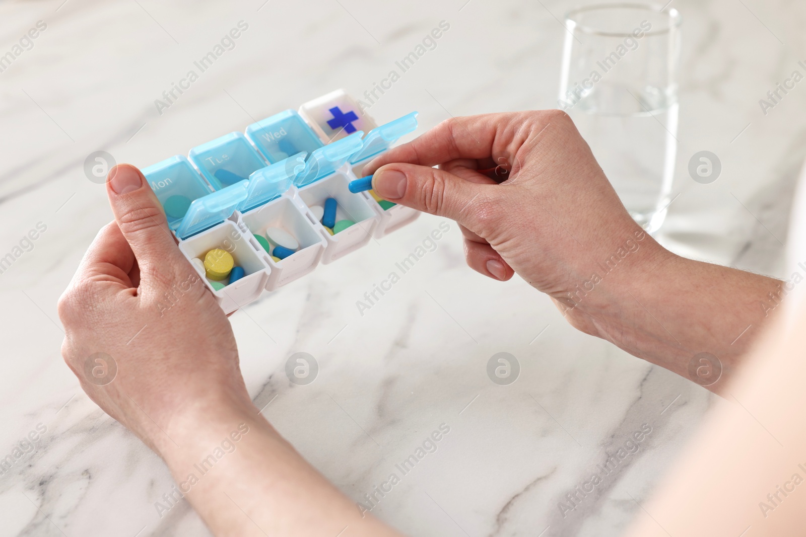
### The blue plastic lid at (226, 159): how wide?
3.3 centimetres.

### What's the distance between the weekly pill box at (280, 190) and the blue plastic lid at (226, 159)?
3.4 centimetres.

